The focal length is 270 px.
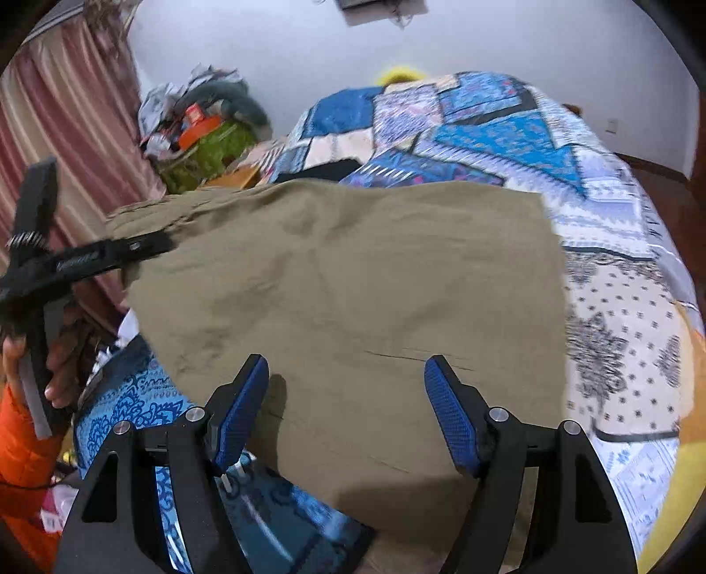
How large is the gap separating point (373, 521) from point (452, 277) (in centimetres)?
12.4

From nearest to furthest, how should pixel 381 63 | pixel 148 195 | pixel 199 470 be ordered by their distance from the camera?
1. pixel 199 470
2. pixel 381 63
3. pixel 148 195

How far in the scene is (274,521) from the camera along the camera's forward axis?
0.077m

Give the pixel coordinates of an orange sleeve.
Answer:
[17, 441]

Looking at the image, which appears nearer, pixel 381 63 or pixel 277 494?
pixel 277 494

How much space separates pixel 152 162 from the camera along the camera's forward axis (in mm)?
1346

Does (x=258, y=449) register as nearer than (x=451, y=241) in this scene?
Yes

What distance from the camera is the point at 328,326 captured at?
5.11 inches

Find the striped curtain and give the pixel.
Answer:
(66, 110)

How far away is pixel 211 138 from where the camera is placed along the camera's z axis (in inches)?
47.77

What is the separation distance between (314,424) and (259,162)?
99.3 centimetres

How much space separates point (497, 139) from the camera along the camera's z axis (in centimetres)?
30.9

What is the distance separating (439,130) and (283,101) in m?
1.438

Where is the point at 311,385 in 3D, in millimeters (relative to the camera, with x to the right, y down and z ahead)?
(-15, 40, 112)

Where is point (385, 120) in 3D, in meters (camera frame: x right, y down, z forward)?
(0.098, -0.414, 0.557)

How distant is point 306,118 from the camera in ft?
2.181

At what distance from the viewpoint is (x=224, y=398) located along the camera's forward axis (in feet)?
0.251

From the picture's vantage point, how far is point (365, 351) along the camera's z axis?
0.398ft

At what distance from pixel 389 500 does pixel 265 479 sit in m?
0.052
